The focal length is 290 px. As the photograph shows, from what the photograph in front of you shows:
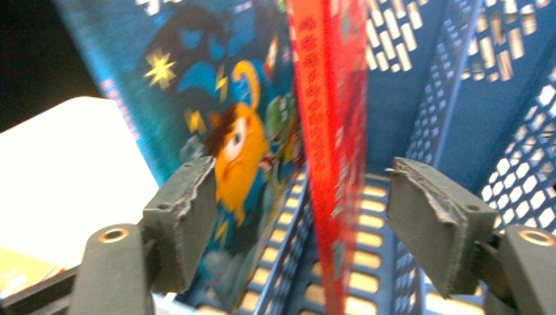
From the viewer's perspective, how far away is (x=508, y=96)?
255 mm

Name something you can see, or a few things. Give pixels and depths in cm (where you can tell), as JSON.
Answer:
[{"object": "blue picture book", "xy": [215, 99], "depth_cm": 17.7}, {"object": "thin red book", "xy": [331, 131]}]

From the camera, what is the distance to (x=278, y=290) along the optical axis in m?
0.19

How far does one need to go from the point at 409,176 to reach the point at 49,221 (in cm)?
38.5

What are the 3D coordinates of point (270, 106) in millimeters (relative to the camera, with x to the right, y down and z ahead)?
(-6, -46, 258)

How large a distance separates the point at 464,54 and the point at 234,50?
140 mm

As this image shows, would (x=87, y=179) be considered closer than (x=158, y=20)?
No

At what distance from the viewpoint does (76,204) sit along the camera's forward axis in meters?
0.34

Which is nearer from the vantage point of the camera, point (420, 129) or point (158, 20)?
point (158, 20)

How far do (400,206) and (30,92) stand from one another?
180.8 centimetres

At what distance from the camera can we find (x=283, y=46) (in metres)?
0.28

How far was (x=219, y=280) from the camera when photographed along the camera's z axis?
0.20 m

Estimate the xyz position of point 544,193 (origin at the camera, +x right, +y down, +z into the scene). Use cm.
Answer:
(19.0, 2.6, 20.0)

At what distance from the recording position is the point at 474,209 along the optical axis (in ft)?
0.22

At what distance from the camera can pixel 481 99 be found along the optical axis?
26.4 cm

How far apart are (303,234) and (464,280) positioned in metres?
0.18

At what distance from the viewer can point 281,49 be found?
10.67 inches

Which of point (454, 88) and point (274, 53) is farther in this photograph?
point (274, 53)
